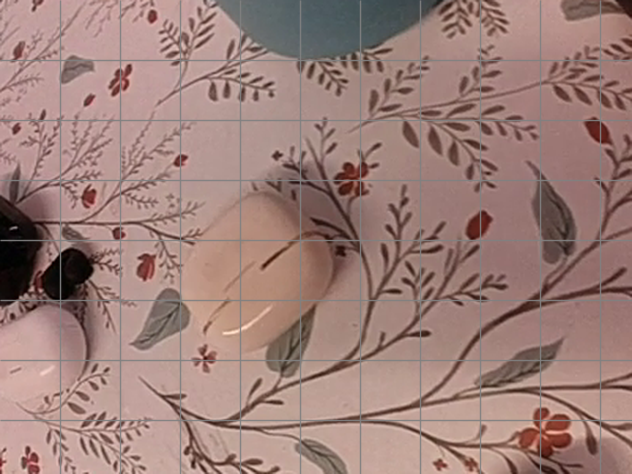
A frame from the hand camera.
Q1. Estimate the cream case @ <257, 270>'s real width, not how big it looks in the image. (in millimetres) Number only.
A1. 52

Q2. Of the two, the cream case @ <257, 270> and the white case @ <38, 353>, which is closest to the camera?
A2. cream case

